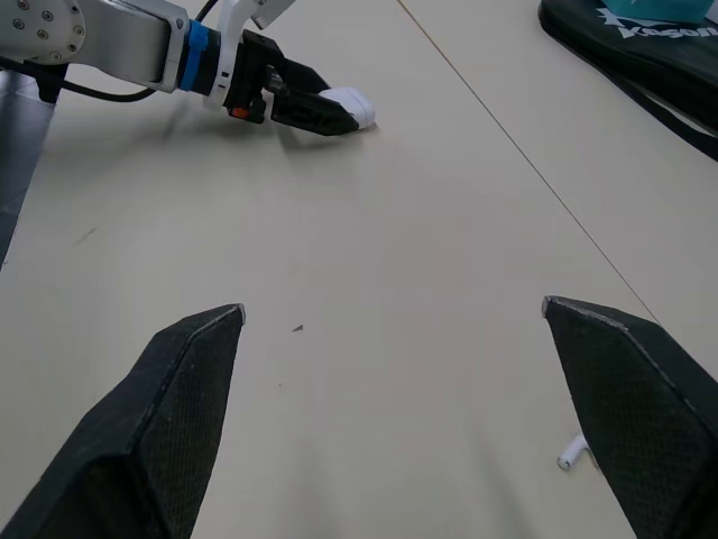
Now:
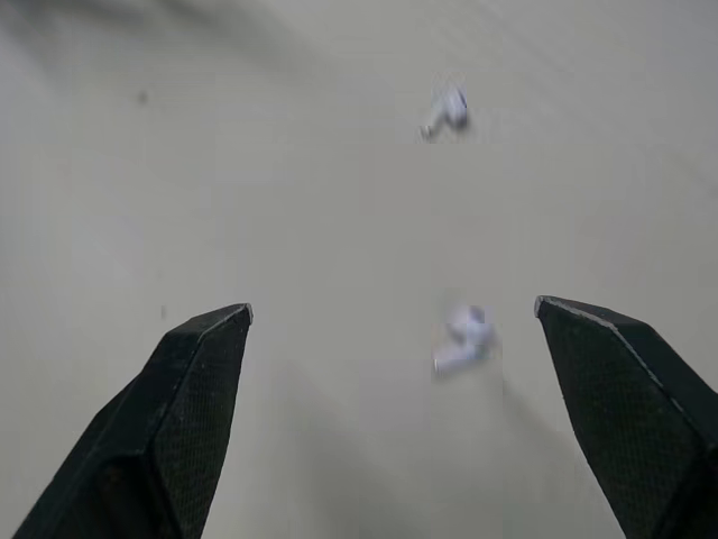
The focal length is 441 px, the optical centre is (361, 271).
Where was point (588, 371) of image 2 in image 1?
on the gripper
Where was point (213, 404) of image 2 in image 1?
on the gripper
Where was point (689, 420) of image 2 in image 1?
on the gripper
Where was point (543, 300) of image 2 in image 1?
on the gripper
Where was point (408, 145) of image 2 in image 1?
[533, 452]
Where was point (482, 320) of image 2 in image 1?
out of view
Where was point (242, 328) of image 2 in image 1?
on the gripper
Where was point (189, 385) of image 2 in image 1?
on the gripper
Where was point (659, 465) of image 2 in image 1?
on the gripper
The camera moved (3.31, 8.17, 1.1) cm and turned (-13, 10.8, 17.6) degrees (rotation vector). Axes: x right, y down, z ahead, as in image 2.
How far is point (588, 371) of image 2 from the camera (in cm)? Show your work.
Same point in image 1: it moves with the camera, so can't triangulate
Estimated depth ≈ 8.1 cm
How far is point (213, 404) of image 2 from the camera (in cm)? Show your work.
Same point in image 1: it moves with the camera, so can't triangulate
Estimated depth ≈ 7.7 cm
